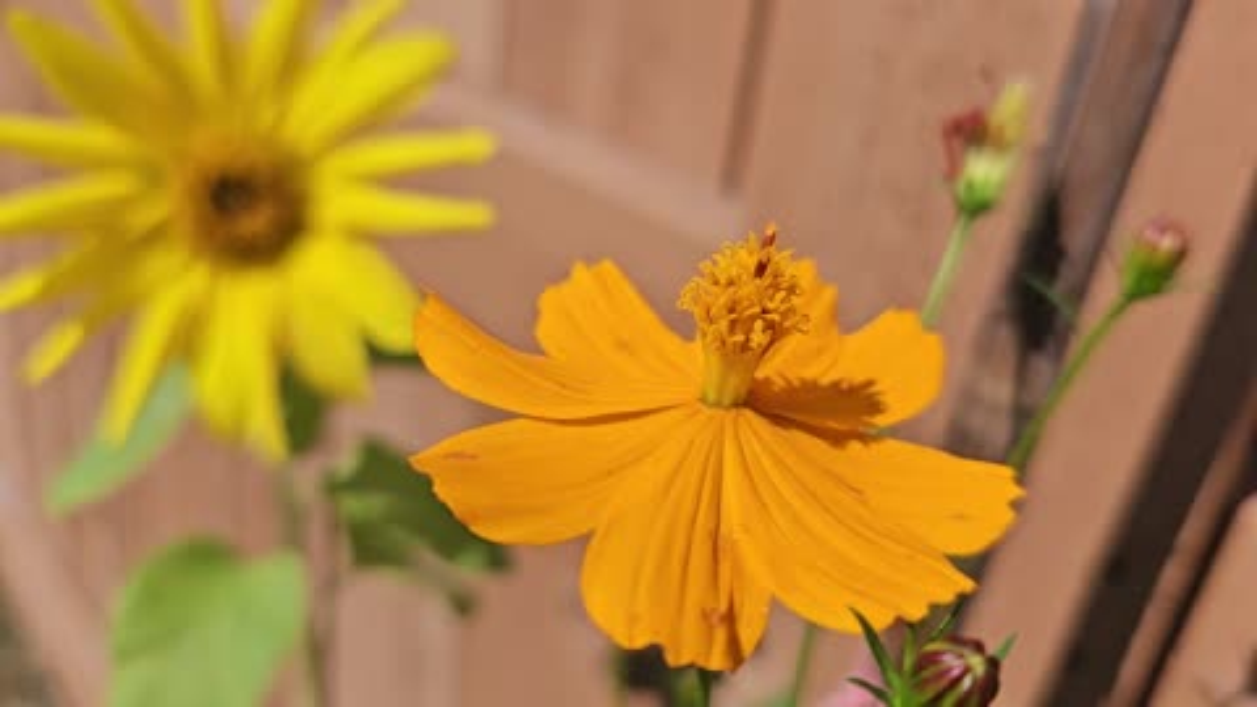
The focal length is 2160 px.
Input: Give me the width of the secondary cosmos bloom seen at 716,456, please.
[A] 1.0 cm [B] 1.7 cm [C] 4.9 cm [D] 2.9 cm
Output: [C] 4.9 cm
Input: the flower center disc seen at 742,312, width
Answer in cm.
Output: 1.1 cm
Input: Range to the secondary cosmos bloom seen at 716,456?
[A] 10.5 cm [B] 18.3 cm
Output: [B] 18.3 cm
Input: What distance is the green stem seen at 1064,383 from the camera at?
[A] 10.5 cm [B] 20.7 cm [C] 5.3 cm
Output: [B] 20.7 cm
